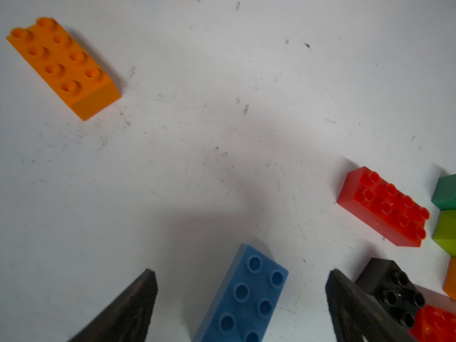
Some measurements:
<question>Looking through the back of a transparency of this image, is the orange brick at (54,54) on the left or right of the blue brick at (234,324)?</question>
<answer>Right</answer>
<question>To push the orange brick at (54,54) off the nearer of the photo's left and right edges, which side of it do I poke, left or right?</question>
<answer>Right</answer>
